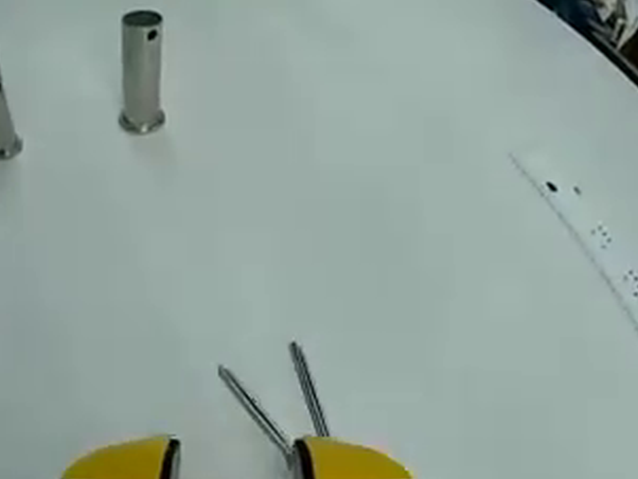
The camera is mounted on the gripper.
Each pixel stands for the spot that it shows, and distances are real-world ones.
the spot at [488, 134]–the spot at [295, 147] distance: 167 millimetres
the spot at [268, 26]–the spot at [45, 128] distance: 202 millimetres
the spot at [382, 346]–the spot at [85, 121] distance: 192 millimetres
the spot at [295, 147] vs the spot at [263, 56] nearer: the spot at [295, 147]
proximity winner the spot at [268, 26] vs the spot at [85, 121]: the spot at [85, 121]
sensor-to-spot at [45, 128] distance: 207 millimetres
